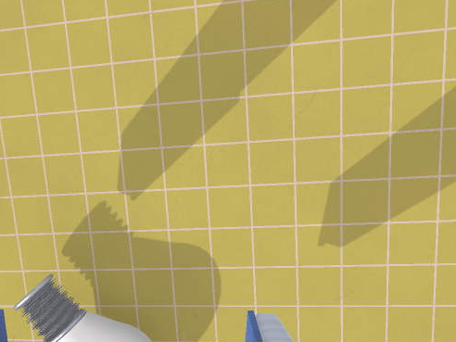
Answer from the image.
- How far are the pincers' tips from the point at (205,161)?
- 59 mm.
- Which way to the point at (3,9) from the tool tip, left or right?
- Left, no doubt.
- Work out whether, in its camera frame, the gripper shifts up or down to point straight at the point at (3,9).
- Up from the camera's view.
- Distance of the point at (3,9) from the lens?
- Around 164 mm.
